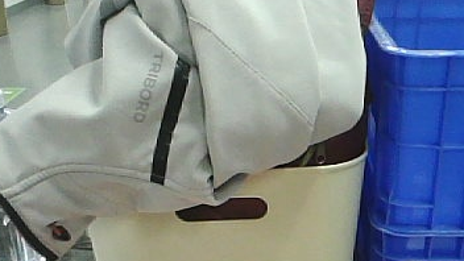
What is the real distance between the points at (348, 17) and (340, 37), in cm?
2.1
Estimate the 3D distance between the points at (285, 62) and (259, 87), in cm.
2.8
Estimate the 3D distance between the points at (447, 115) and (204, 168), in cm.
21.5
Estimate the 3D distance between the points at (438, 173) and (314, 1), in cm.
17.6
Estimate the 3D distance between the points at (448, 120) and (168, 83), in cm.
24.0
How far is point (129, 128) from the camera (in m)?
0.42
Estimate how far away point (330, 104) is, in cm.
46.2
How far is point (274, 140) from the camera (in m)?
0.45
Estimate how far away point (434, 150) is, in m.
0.54
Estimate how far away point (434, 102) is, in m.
0.53
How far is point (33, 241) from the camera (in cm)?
45.9
